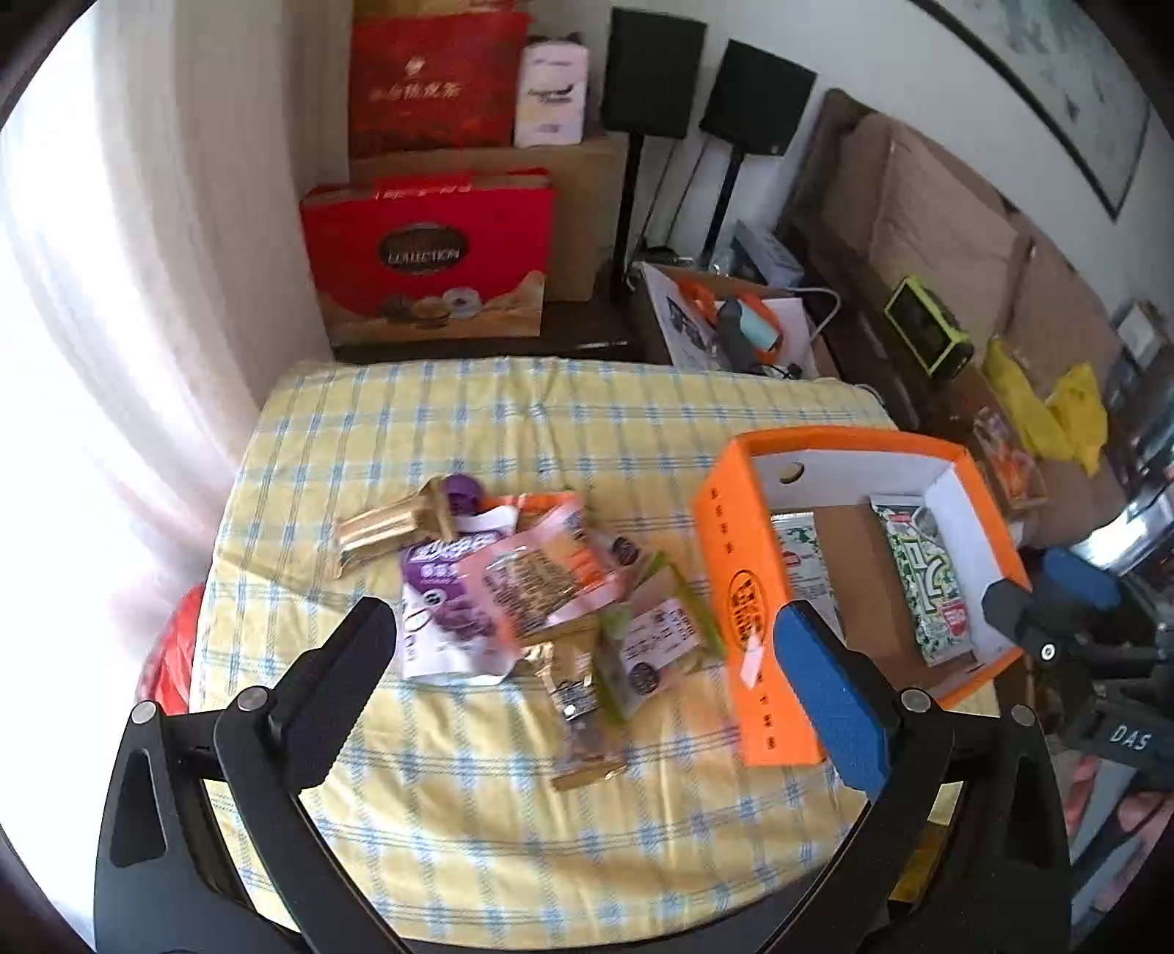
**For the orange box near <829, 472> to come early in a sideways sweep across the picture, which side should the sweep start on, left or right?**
right

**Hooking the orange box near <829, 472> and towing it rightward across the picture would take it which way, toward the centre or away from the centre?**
away from the centre

